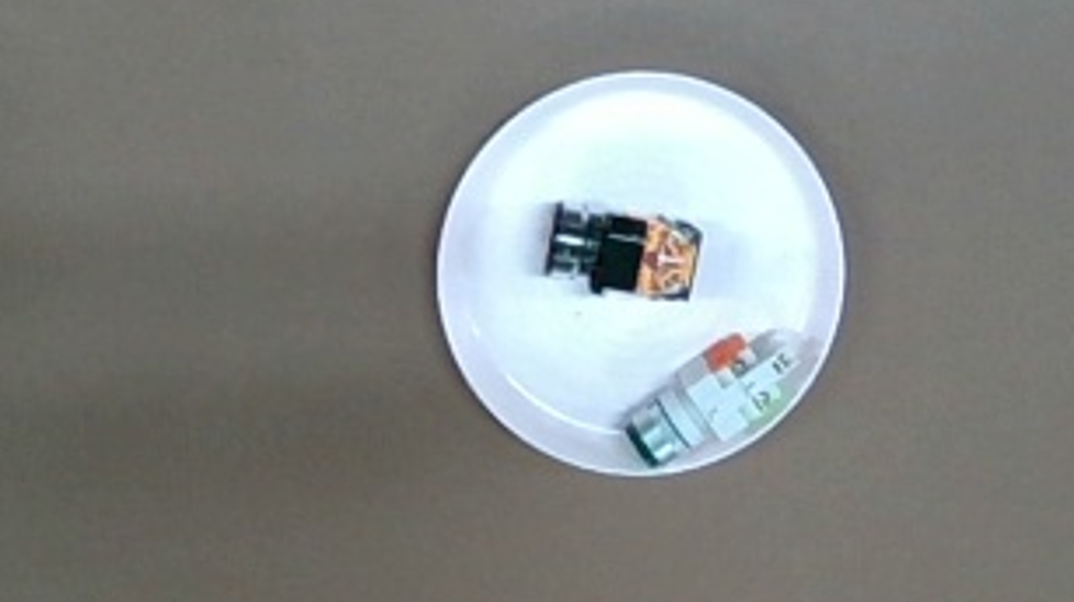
Q1. is the small white plate located at [509, 358] less than 8.1 cm across
1. No
2. Yes
A1. 1

Q2. Which vertical direction in the image is the orange switch from the small white plate located at [509, 358]? Pick up or down.
1. up
2. down
A2. 1

